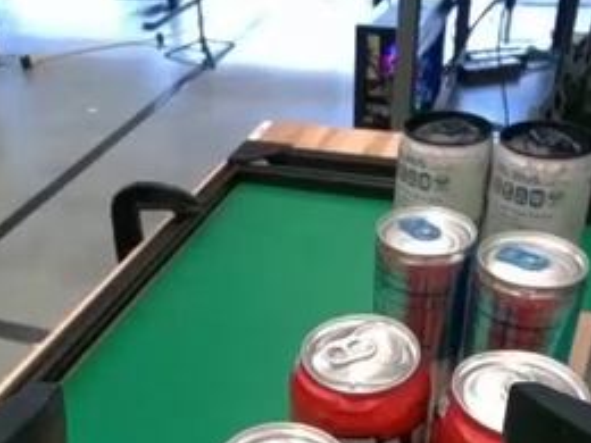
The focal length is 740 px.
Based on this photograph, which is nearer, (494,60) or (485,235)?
(485,235)

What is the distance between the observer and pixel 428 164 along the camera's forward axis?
454 mm

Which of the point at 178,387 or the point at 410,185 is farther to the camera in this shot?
the point at 178,387

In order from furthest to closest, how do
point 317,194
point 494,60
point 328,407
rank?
point 494,60 > point 317,194 > point 328,407

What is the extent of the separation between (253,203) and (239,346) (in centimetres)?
25.7

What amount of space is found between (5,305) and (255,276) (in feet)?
5.831

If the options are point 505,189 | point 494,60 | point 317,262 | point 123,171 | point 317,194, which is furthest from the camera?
point 494,60

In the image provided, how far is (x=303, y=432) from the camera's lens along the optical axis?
289 millimetres

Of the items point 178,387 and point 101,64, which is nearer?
point 178,387

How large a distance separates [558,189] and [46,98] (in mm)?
3830

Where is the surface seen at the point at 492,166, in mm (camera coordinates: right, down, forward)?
(115, -31, 459)

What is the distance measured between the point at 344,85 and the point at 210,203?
121.55 inches

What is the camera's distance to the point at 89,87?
4035 millimetres

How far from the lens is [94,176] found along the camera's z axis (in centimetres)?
305.2

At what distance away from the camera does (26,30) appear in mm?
4987

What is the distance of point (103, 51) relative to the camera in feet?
15.043

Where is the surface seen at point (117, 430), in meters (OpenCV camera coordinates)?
(-0.135, 0.157, 0.532)

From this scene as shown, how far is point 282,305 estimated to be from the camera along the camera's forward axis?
0.664 m

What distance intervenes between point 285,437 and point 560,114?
56.6cm

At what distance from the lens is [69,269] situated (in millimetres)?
2419

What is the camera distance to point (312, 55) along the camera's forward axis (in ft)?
13.931

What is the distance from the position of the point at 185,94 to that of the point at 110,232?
1.395 metres

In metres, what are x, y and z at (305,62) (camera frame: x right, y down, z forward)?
(0.039, -0.858, 4.143)
